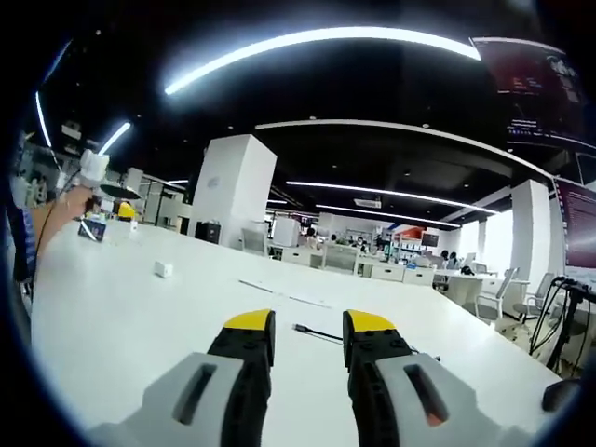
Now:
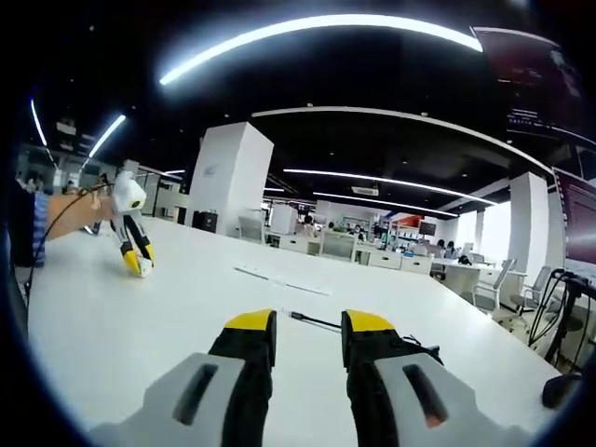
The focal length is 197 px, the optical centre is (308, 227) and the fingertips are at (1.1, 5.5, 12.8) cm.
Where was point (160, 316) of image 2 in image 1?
[162, 323]
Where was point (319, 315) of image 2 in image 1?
[322, 327]
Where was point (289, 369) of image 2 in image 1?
[292, 378]
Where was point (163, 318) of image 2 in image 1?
[165, 325]
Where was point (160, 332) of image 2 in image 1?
[162, 340]
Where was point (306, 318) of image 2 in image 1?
[309, 331]
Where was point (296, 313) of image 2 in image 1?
[300, 326]
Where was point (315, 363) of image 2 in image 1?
[316, 372]
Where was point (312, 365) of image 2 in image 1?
[314, 375]
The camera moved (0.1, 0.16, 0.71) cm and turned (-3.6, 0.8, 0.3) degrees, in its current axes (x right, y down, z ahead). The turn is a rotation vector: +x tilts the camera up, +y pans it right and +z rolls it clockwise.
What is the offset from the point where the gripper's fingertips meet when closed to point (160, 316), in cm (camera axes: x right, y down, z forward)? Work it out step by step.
In image 1: (162, 323)
Lens distortion: too large to triangulate
Estimated depth ≈ 20.1 cm
Right of the camera ≈ -21.2 cm
Down from the camera ≈ 12.7 cm
From the fingertips = (right, down, depth) - fingertips = (-21.2, 12.7, 20.1) - (1.1, 5.5, 12.8) = (-22.3, 7.2, 7.3) cm
Between the fingers? no
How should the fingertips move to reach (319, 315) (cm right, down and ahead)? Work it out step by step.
In image 1: (322, 327)
Lens distortion: small
Corrected for the turn = (322, 327) rotated by (3.6, -0.8, -0.3) degrees = (319, 312)
Parallax in y = 312 - 315 = -3 px, too small to triangulate
Estimated depth ≈ 34.8 cm
Right of the camera ≈ 2.2 cm
Down from the camera ≈ 16.7 cm
From the fingertips = (right, down, depth) - fingertips = (2.2, 16.7, 34.8) - (1.1, 5.5, 12.8) = (1.1, 11.2, 22.0) cm
Between the fingers? no
